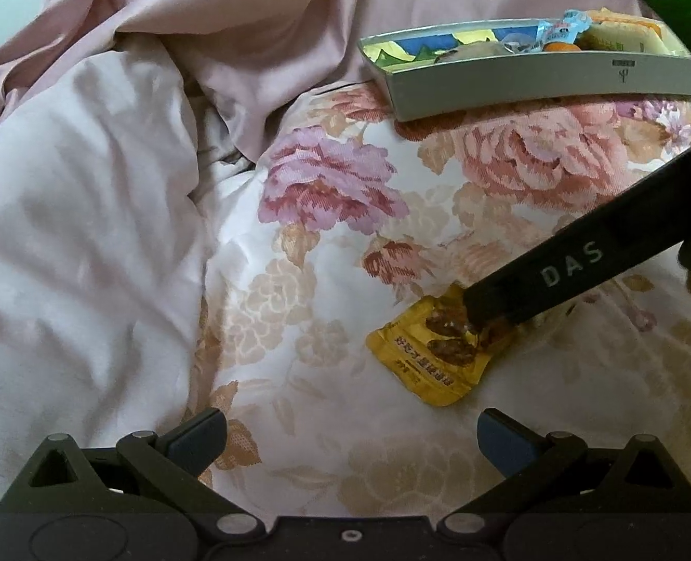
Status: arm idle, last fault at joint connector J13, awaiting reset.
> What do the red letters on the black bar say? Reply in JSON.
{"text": "DAS", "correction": "The letters are pale grey or white, not red."}
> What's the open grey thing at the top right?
A shallow box
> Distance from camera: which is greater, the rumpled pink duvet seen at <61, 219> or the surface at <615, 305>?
The surface at <615, 305>
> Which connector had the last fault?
The last fault was at joint connector J13.
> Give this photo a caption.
A gripper hovers over flowery bedding with a small packet lying on it.
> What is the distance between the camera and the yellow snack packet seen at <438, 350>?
Approx. 19.2 cm
